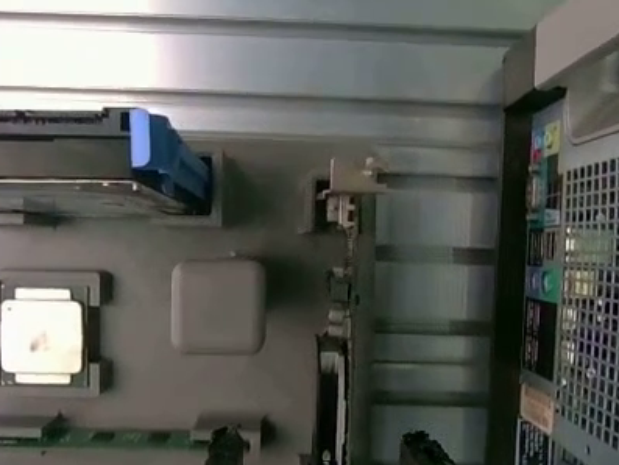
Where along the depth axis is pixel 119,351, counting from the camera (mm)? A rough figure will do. 324
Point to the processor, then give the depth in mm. 44,334, 308 mm
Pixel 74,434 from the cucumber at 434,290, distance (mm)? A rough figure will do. No cucumber in view.
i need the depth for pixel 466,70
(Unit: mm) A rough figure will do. 341
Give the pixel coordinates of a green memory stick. 97,436
